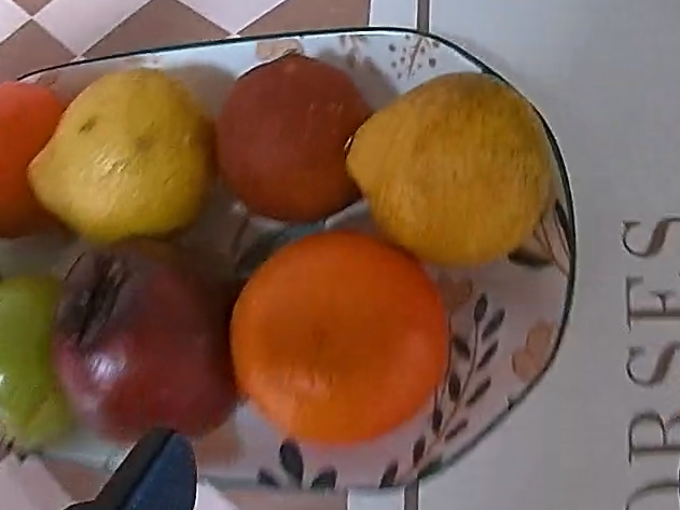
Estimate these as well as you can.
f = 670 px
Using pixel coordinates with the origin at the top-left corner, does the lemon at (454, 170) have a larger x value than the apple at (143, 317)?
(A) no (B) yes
B

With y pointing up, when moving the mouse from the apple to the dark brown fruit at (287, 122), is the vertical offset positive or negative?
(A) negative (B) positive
B

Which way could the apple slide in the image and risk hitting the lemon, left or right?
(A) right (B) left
A

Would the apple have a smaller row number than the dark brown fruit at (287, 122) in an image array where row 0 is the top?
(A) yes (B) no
B

